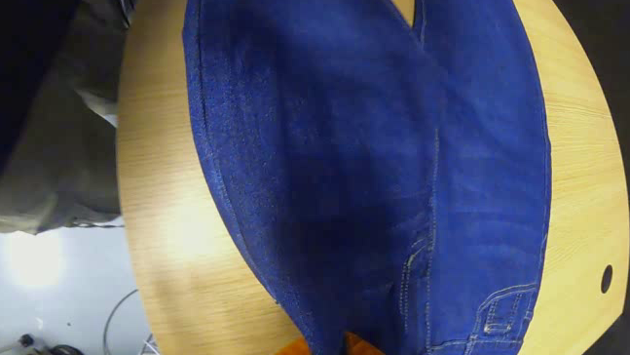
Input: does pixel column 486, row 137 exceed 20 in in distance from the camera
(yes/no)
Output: No
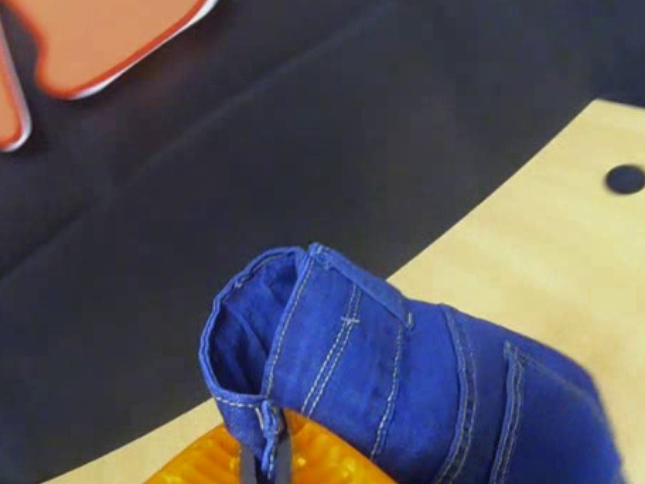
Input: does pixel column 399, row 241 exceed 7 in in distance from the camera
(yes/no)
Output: Yes
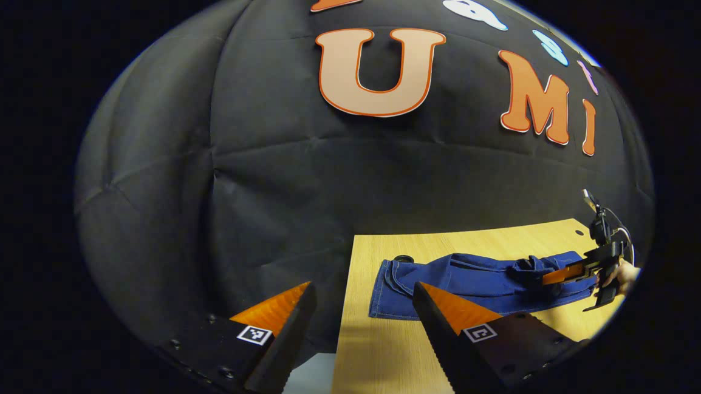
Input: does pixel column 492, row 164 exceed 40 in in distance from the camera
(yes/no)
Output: No
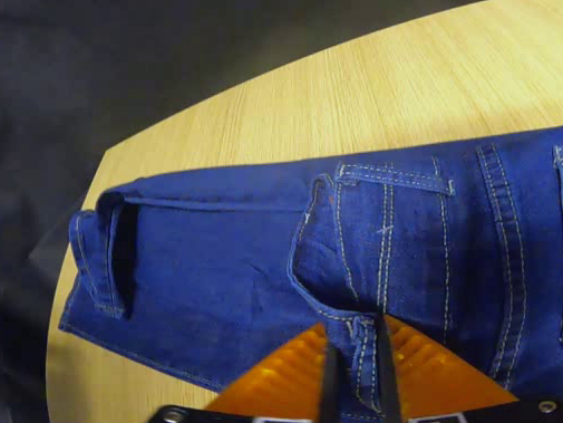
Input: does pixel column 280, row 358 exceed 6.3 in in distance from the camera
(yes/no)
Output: No
